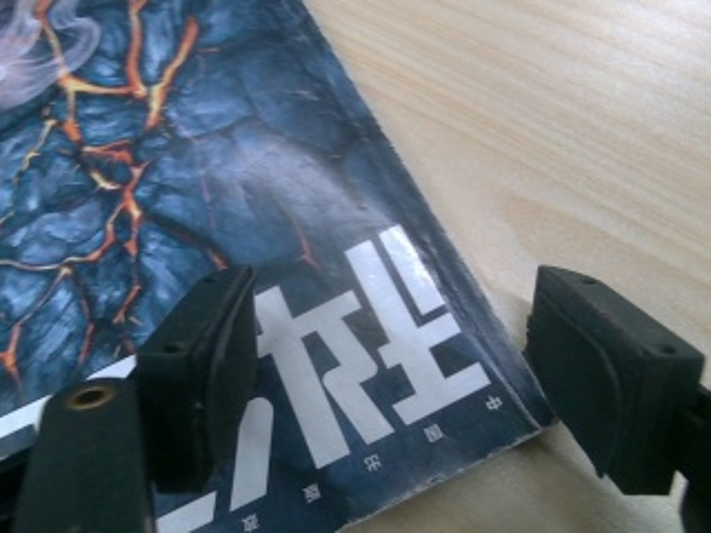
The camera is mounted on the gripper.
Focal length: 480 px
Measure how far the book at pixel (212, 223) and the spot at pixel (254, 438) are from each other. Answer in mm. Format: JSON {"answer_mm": 53}
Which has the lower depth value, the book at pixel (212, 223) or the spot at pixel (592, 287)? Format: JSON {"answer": "spot at pixel (592, 287)"}
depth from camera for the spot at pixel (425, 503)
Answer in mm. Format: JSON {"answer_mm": 100}
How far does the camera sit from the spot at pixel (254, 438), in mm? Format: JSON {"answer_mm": 98}
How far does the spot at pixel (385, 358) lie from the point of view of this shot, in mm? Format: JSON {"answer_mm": 104}
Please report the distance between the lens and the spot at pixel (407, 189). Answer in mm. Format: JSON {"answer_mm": 118}
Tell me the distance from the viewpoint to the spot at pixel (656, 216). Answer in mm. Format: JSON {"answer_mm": 116}
